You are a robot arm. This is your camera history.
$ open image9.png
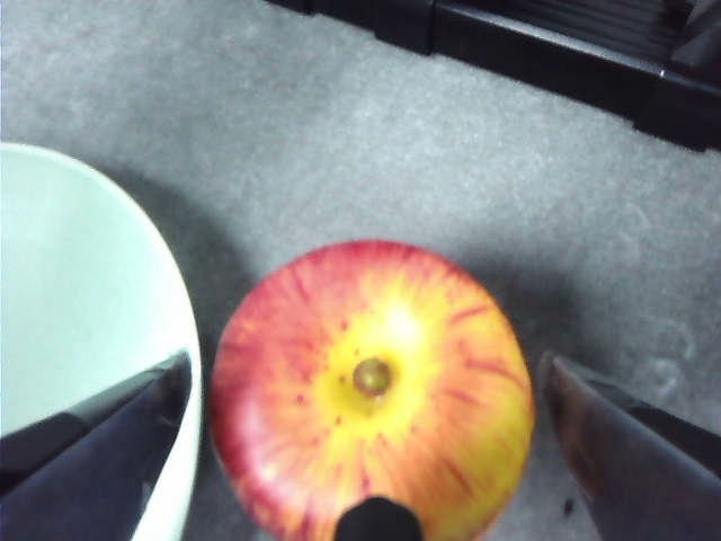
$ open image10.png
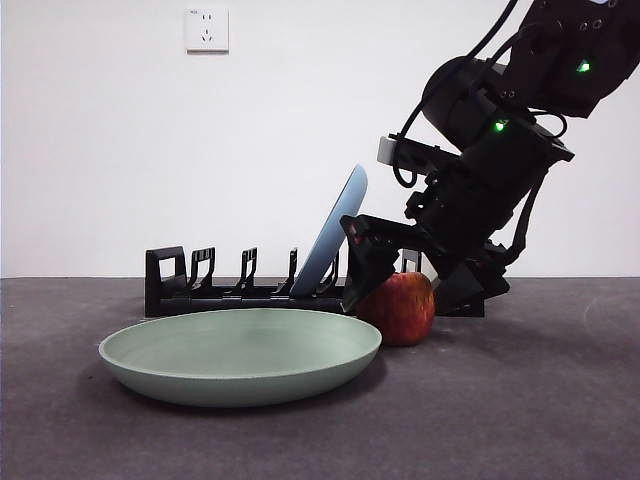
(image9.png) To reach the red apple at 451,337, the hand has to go right.
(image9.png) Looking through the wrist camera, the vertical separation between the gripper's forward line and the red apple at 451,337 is 25 millimetres up.
